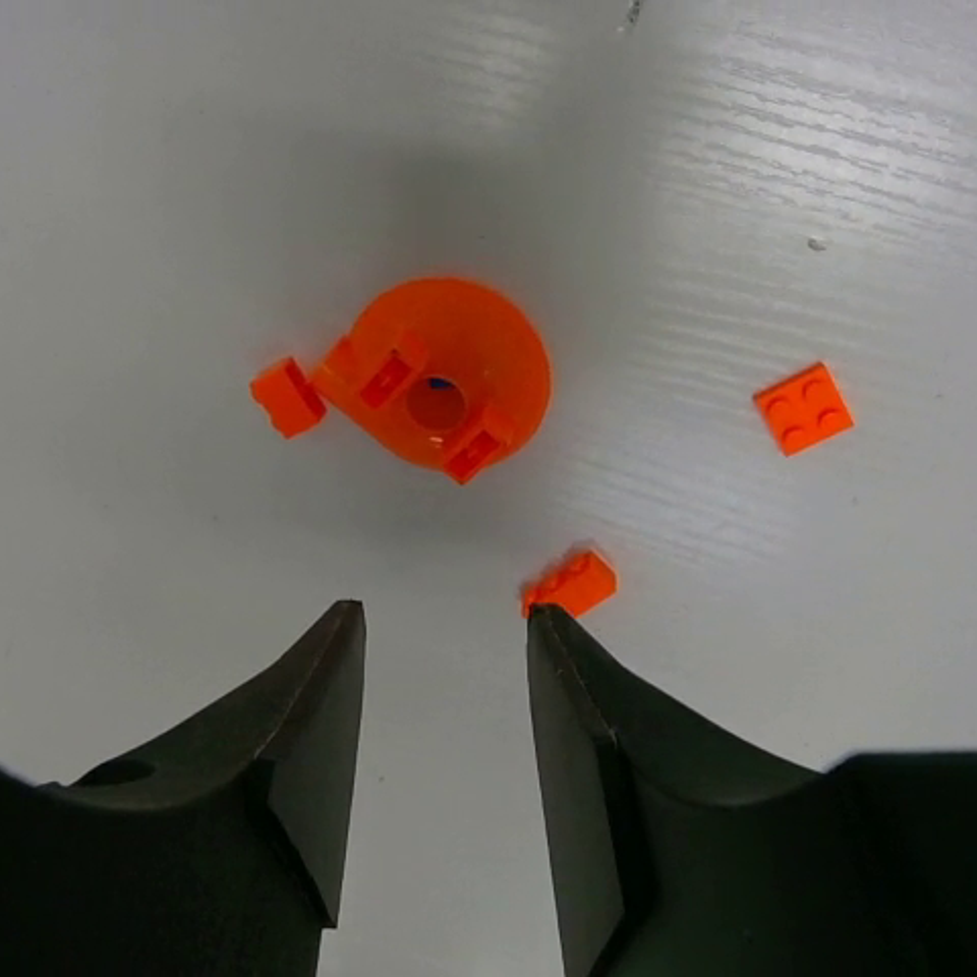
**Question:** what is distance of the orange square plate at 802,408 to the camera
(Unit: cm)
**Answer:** about 17.3 centimetres

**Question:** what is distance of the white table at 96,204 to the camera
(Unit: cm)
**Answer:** about 17.4 centimetres

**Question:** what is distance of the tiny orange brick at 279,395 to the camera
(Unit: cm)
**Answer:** about 18.5 centimetres

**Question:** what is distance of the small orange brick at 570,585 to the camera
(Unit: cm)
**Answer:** about 20.1 centimetres

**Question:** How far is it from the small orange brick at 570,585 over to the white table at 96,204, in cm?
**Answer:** about 14.0 centimetres

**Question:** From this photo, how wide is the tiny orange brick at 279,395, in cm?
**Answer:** about 1.2 centimetres

